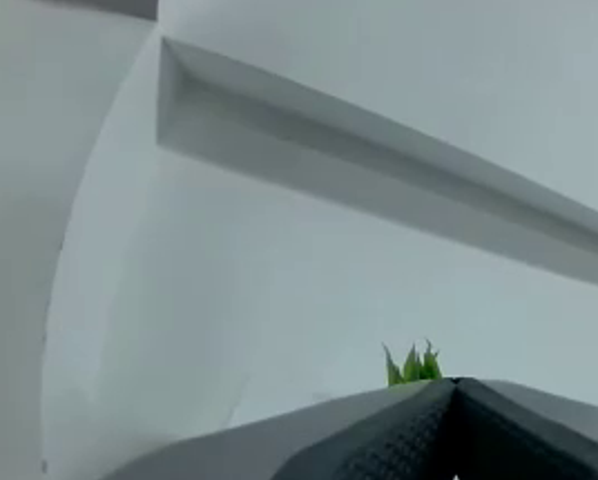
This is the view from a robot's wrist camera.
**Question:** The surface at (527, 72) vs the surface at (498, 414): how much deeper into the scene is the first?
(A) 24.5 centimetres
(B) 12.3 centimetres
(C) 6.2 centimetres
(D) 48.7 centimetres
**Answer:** (D)

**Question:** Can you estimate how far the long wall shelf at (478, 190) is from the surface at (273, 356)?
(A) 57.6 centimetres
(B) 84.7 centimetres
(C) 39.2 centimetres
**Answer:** (A)

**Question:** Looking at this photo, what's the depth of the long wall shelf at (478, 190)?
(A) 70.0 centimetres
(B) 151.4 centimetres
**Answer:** (A)

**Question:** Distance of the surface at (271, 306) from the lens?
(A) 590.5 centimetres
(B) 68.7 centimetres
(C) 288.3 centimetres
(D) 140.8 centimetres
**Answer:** (B)

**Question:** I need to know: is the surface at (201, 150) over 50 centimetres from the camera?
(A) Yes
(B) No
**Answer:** (A)

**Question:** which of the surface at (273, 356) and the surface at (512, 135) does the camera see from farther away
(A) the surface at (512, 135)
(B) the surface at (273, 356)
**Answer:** (B)

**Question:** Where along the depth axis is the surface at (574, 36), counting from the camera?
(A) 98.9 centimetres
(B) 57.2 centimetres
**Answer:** (B)

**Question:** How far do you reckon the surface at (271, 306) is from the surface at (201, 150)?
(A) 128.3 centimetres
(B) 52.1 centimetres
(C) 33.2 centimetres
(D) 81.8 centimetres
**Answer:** (C)

